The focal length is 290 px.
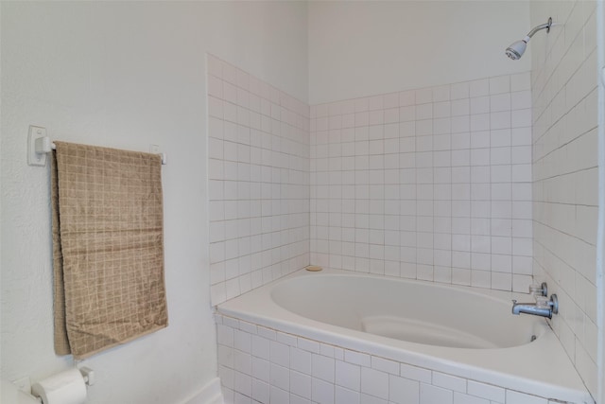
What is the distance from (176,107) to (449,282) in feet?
6.57

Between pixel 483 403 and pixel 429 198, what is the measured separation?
128 cm

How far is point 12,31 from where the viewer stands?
879mm

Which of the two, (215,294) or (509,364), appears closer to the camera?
(509,364)

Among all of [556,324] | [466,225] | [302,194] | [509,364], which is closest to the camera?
[509,364]

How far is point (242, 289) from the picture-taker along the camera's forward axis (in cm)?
178

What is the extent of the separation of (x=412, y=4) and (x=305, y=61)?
874mm

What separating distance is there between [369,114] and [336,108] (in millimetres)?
289

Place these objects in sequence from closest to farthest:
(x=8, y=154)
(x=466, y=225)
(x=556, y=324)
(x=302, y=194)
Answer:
(x=8, y=154) < (x=556, y=324) < (x=466, y=225) < (x=302, y=194)

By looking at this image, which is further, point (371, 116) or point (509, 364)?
point (371, 116)

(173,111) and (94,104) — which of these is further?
(173,111)

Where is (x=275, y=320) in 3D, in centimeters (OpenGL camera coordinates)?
(-13, -58, -142)

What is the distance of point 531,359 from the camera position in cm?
108

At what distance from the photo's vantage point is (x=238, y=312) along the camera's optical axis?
1.53 m

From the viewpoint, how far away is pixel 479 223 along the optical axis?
1885 mm

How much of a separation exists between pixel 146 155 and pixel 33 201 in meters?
0.41

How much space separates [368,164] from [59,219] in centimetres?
187

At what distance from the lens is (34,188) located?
925mm

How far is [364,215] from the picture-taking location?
2.26m

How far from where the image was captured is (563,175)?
111cm

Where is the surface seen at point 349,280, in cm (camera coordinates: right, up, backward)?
(35, -59, -217)

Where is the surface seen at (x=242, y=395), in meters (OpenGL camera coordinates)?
(-0.32, -1.02, -1.52)

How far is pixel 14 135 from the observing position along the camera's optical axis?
34.7 inches
